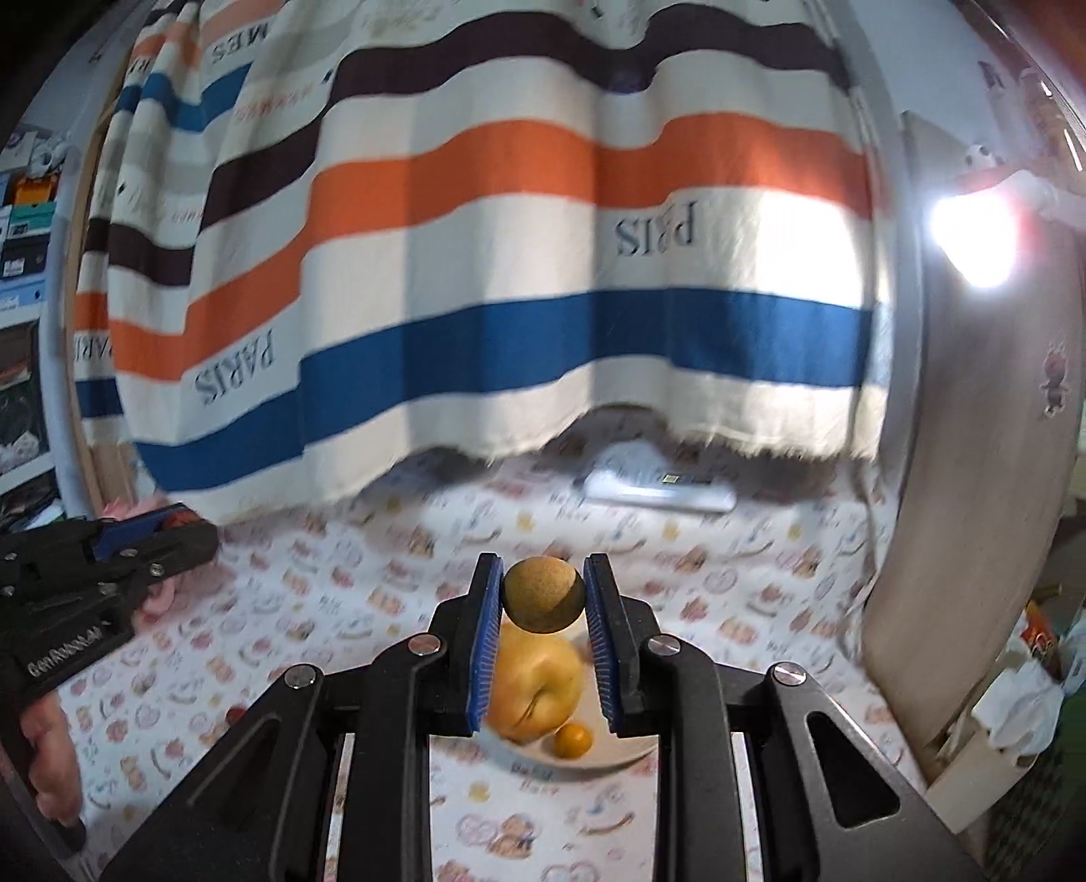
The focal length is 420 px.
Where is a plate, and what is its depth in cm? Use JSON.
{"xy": [632, 749], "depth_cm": 25.5}
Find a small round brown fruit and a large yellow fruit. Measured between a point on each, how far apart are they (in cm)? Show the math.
Small round brown fruit: pixel (543, 596), depth ≈ 11.1 cm
Large yellow fruit: pixel (535, 687), depth ≈ 25.0 cm
Offset across the image ≈ 11.6 cm
Depth offset = 25.0 − 11.1 = 13.9 cm
Total distance = √(offset across the image² + depth offset²) = √(11.6² + 13.9²) = 18.1 cm
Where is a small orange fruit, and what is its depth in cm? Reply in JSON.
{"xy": [572, 739], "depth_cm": 25.0}
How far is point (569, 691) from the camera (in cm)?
26.3
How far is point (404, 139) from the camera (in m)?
0.251
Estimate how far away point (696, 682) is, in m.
0.065
